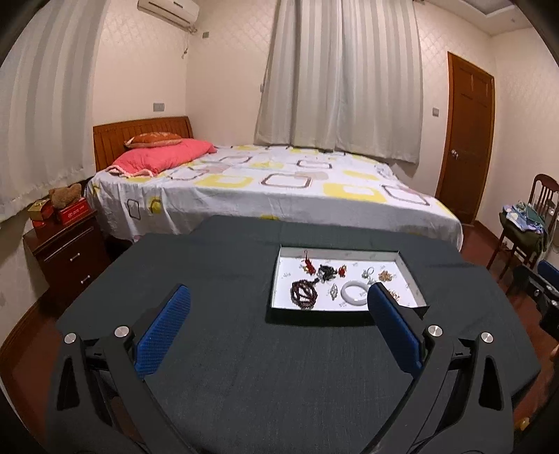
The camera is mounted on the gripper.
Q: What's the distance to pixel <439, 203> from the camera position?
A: 82.9 centimetres
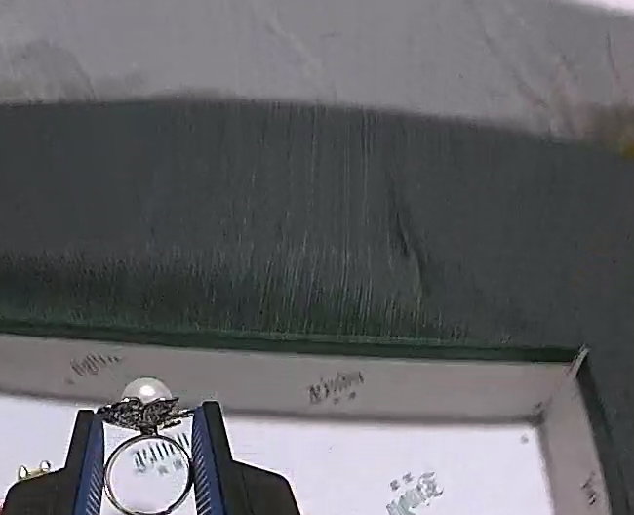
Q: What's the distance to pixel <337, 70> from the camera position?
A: 37.2 centimetres
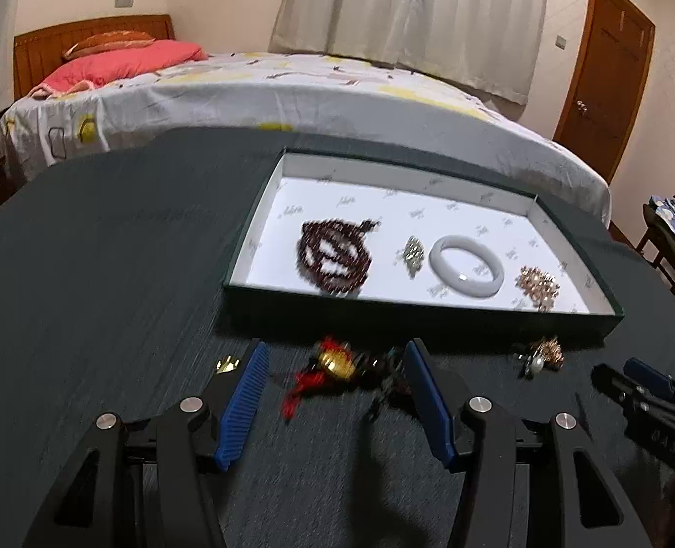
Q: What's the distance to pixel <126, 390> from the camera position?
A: 12.9 centimetres
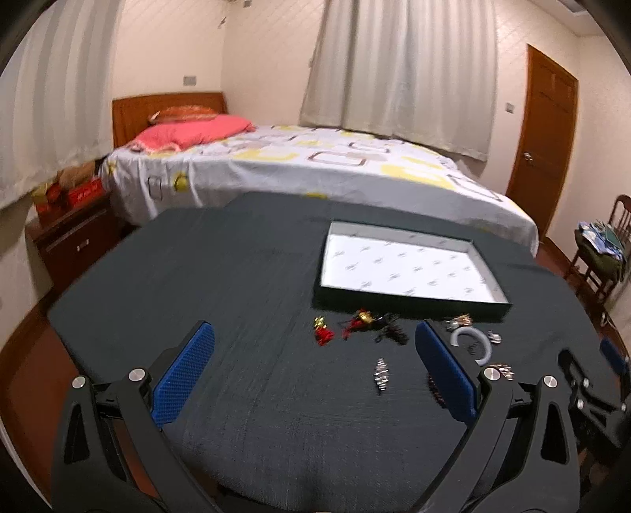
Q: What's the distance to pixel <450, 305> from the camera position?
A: 31.0 centimetres
